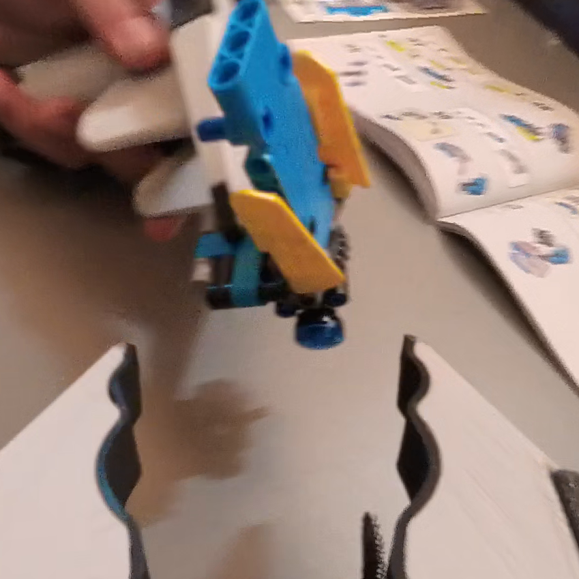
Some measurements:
Give me the direct distance from the spot at <489, 71> to the grey table @ <16, 240>. Use a full sentence. The straight-line distance between the spot at <489, 71> and the grey table @ <16, 240> is 351 mm.
Estimate the distance between the camera and the grey table @ <16, 240>. Use a full sentence. The grey table @ <16, 240> has a depth from the camera of 252 mm.
is the spot at <26, 547> closer than 30 mm to the camera
Answer yes or no. No.
Find which of the spot at <94, 339> and the spot at <56, 528> lies farther from the camera. Use a full sentence. Ranking the spot at <94, 339> and the spot at <56, 528> by depth, the farther comes out as the spot at <94, 339>.
How far away does the spot at <74, 304> sit from the point where this was shot? Use a full sentence. In this image, the depth of the spot at <74, 304> is roughly 233 mm.
I need to know: is the spot at <489, 71> nearer the camera than the spot at <352, 464> is? Answer yes or no. No.
